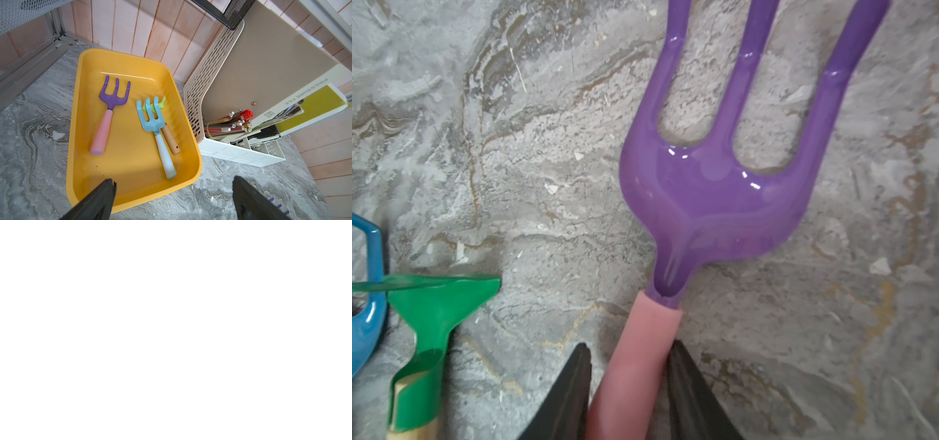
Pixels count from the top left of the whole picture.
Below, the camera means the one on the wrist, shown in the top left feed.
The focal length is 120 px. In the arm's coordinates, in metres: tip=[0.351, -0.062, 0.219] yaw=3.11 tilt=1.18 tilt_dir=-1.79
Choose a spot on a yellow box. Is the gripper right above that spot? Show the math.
Yellow box: pixel (129, 162)
Going straight down, the gripper lands at: (137, 199)
Error right in the image ≈ -0.017 m
Error up in the image ≈ 0.071 m
Image right, in the arm's axes = (cos(yaw), sin(yaw)) = (cos(3.11), sin(3.11)) = (-1.000, 0.032)
Image up, in the arm's axes = (-sin(yaw), cos(yaw)) = (-0.032, -1.000)
Move = error right × image right + error up × image up = -0.017 × (-1.000, 0.032) + 0.071 × (-0.032, -1.000) = (0.015, -0.072) m
Goal = tip + move = (0.351, -0.062) + (0.015, -0.072) = (0.366, -0.134) m
Distance to move = √(0.015² + (-0.072)²) = 0.074 m
Lined up (within 0.02 m)? 0.074 ≥ 0.02, so no
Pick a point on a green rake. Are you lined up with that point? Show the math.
Green rake: pixel (163, 100)
Going straight down, the gripper lands at: (137, 199)
Error right in the image ≈ 0.044 m
Error up in the image ≈ 0.245 m
Image right, in the arm's axes = (cos(yaw), sin(yaw)) = (cos(3.11), sin(3.11)) = (-1.000, 0.032)
Image up, in the arm's axes = (-sin(yaw), cos(yaw)) = (-0.032, -1.000)
Move = error right × image right + error up × image up = 0.044 × (-1.000, 0.032) + 0.245 × (-0.032, -1.000) = (-0.052, -0.244) m
Goal = tip + move = (0.351, -0.062) + (-0.052, -0.244) = (0.299, -0.306) m
Distance to move = √((-0.052)² + (-0.244)²) = 0.249 m
Lined up (within 0.02 m)? 0.249 ≥ 0.02, so no
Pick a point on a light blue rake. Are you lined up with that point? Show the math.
Light blue rake: pixel (152, 123)
Going straight down, the gripper lands at: (137, 199)
Error right in the image ≈ 0.021 m
Error up in the image ≈ 0.168 m
Image right, in the arm's axes = (cos(yaw), sin(yaw)) = (cos(3.11), sin(3.11)) = (-1.000, 0.032)
Image up, in the arm's axes = (-sin(yaw), cos(yaw)) = (-0.032, -1.000)
Move = error right × image right + error up × image up = 0.021 × (-1.000, 0.032) + 0.168 × (-0.032, -1.000) = (-0.026, -0.167) m
Goal = tip + move = (0.351, -0.062) + (-0.026, -0.167) = (0.325, -0.229) m
Distance to move = √((-0.026)² + (-0.167)²) = 0.169 m
Lined up (within 0.02 m)? 0.169 ≥ 0.02, so no
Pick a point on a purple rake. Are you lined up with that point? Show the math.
Purple rake: pixel (112, 97)
Going straight down, the gripper lands at: (137, 199)
Error right in the image ≈ -0.094 m
Error up in the image ≈ 0.218 m
Image right, in the arm's axes = (cos(yaw), sin(yaw)) = (cos(3.11), sin(3.11)) = (-1.000, 0.032)
Image up, in the arm's axes = (-sin(yaw), cos(yaw)) = (-0.032, -1.000)
Move = error right × image right + error up × image up = -0.094 × (-1.000, 0.032) + 0.218 × (-0.032, -1.000) = (0.087, -0.221) m
Goal = tip + move = (0.351, -0.062) + (0.087, -0.221) = (0.438, -0.283) m
Distance to move = √(0.087² + (-0.221)²) = 0.238 m
Lined up (within 0.02 m)? 0.238 ≥ 0.02, so no
